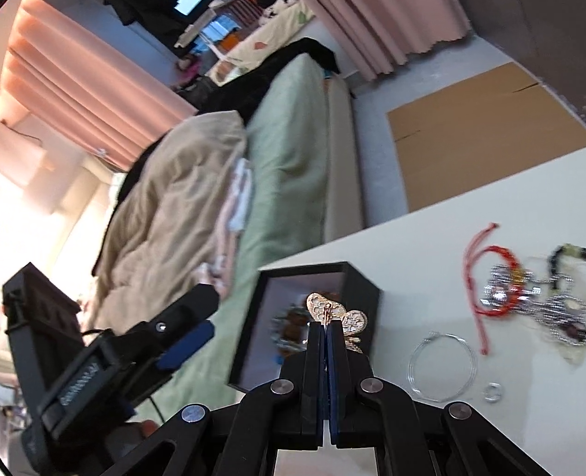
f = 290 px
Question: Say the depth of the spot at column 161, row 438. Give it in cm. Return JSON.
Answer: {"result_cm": 5.3}

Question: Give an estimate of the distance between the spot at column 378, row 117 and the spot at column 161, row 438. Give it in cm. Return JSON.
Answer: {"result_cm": 136.5}

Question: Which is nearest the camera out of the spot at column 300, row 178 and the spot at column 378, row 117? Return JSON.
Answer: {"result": "spot at column 300, row 178"}

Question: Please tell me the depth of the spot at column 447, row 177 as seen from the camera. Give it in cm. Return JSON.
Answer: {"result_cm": 76.7}

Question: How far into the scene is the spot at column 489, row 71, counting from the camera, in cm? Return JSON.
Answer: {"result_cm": 84.1}

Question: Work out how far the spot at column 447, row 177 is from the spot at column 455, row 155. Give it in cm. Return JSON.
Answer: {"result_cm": 9.3}

